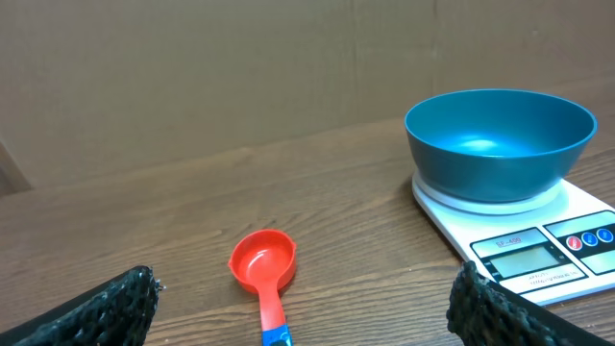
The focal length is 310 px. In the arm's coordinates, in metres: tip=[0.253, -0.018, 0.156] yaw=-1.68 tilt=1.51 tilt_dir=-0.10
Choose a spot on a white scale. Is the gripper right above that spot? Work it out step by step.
White scale: pixel (536, 241)
Where the gripper would land: below the picture
Offset right in the picture ~ 0.184 m
Offset up in the picture ~ 0.144 m
Picture right, in the arm's axes = (cos(yaw), sin(yaw)) = (cos(-1.68), sin(-1.68)) = (-0.109, -0.994)
Picture up, in the arm's axes = (-sin(yaw), cos(yaw)) = (0.994, -0.109)
Move = offset right * picture right + offset up * picture up = 0.184 * (-0.109, -0.994) + 0.144 * (0.994, -0.109) = (0.123, -0.199) m
New position = tip + move = (0.253, -0.018) + (0.123, -0.199) = (0.376, -0.217) m
Distance to move = sqrt(0.123**2 + (-0.199)**2) = 0.234 m
Lined up (within 0.02 m)? 0.234 >= 0.02, so no
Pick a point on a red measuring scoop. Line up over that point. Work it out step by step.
Red measuring scoop: pixel (261, 263)
Where the gripper would land: below the picture
Offset right in the picture ~ -0.073 m
Offset up in the picture ~ 0.168 m
Picture right, in the arm's axes = (cos(yaw), sin(yaw)) = (cos(-1.68), sin(-1.68)) = (-0.109, -0.994)
Picture up, in the arm's axes = (-sin(yaw), cos(yaw)) = (0.994, -0.109)
Move = offset right * picture right + offset up * picture up = -0.073 * (-0.109, -0.994) + 0.168 * (0.994, -0.109) = (0.175, 0.054) m
New position = tip + move = (0.253, -0.018) + (0.175, 0.054) = (0.428, 0.036) m
Distance to move = sqrt(0.175**2 + 0.054**2) = 0.183 m
Lined up already (within 0.02 m)? 0.183 >= 0.02, so no
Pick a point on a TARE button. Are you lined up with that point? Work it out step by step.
TARE button: pixel (573, 241)
Where the gripper would land: below the picture
Offset right in the picture ~ 0.213 m
Offset up in the picture ~ 0.140 m
Picture right, in the arm's axes = (cos(yaw), sin(yaw)) = (cos(-1.68), sin(-1.68)) = (-0.109, -0.994)
Picture up, in the arm's axes = (-sin(yaw), cos(yaw)) = (0.994, -0.109)
Move = offset right * picture right + offset up * picture up = 0.213 * (-0.109, -0.994) + 0.140 * (0.994, -0.109) = (0.116, -0.227) m
New position = tip + move = (0.253, -0.018) + (0.116, -0.227) = (0.369, -0.245) m
Distance to move = sqrt(0.116**2 + (-0.227)**2) = 0.255 m
Lined up (within 0.02 m)? 0.255 >= 0.02, so no
